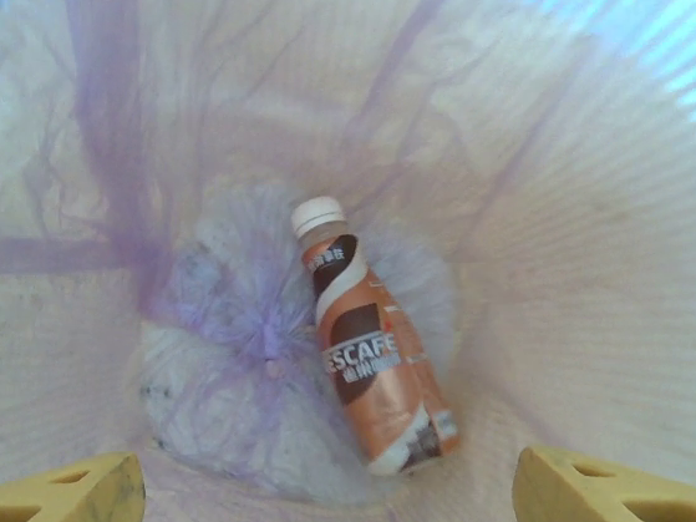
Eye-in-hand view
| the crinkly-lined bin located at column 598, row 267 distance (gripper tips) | 164mm |
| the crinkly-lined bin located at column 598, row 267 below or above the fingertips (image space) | above |
